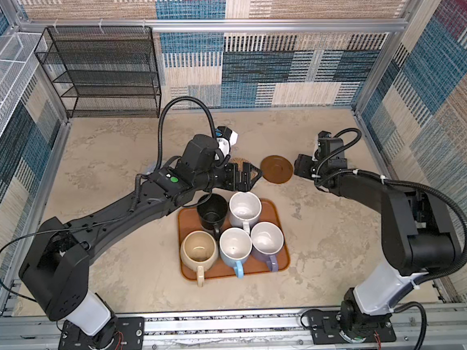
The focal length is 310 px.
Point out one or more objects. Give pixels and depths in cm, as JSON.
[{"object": "beige ceramic mug", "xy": [199, 249], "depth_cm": 86.6}, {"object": "white mug purple handle", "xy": [267, 238], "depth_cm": 86.6}, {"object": "black wire shelf rack", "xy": [97, 72], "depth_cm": 111.5}, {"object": "brown plastic serving tray", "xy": [218, 240], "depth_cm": 78.8}, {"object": "white mug blue handle", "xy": [235, 243], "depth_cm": 83.3}]
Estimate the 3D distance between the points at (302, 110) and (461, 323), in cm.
78.6
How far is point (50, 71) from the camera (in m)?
1.102
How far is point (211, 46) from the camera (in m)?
1.054
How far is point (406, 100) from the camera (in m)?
0.983
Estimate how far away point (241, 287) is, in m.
0.821
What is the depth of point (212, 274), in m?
0.821
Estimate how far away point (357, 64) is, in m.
1.115
